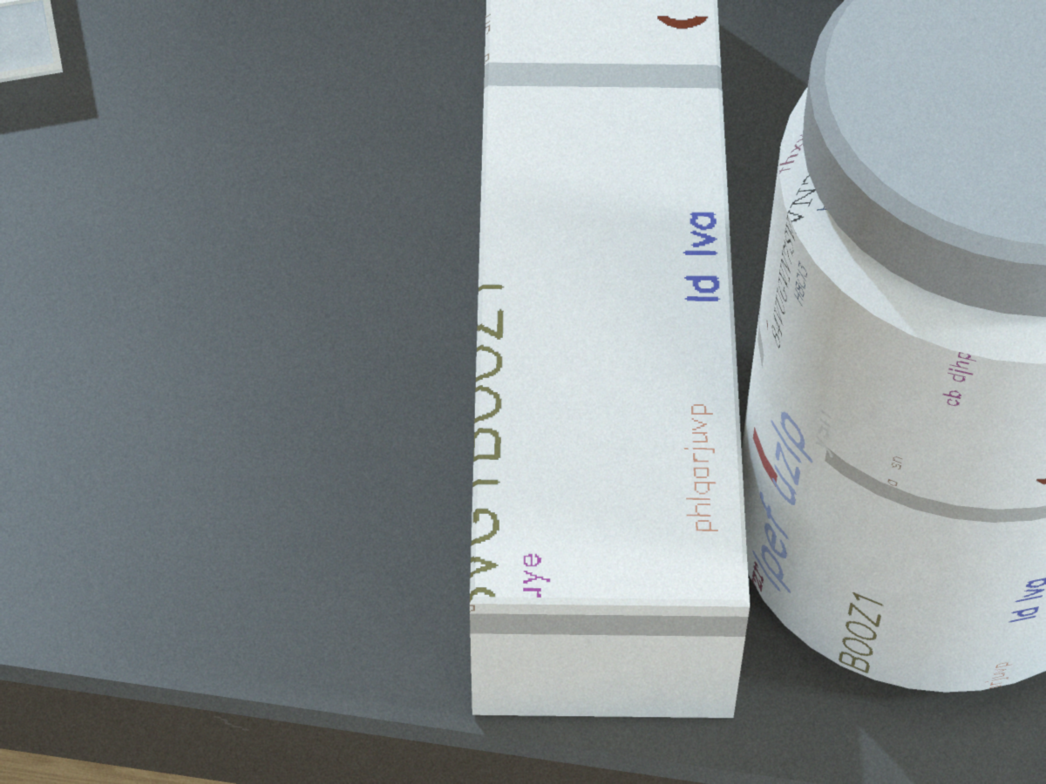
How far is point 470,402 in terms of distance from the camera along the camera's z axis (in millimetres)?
462

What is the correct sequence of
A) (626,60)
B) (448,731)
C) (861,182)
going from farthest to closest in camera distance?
(626,60)
(448,731)
(861,182)

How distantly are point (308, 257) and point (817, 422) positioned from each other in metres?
0.141

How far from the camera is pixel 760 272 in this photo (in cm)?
48.2

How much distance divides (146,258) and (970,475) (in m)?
0.188

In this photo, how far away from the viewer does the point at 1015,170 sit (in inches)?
13.39

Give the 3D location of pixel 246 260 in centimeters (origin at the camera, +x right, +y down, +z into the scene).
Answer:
(-5.5, -2.6, 48.3)

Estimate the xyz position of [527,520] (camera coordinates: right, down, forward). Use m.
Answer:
(0.001, 0.021, 0.401)

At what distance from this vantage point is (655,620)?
0.396 meters

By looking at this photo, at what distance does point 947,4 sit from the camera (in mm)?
360

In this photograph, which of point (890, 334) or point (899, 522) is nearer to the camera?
point (890, 334)

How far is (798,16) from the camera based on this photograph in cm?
52.5

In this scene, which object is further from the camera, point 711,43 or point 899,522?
point 711,43

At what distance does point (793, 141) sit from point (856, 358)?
3.5cm

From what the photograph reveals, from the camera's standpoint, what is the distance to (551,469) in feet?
1.336

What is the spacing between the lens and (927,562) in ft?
1.272

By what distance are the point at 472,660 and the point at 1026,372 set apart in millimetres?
110
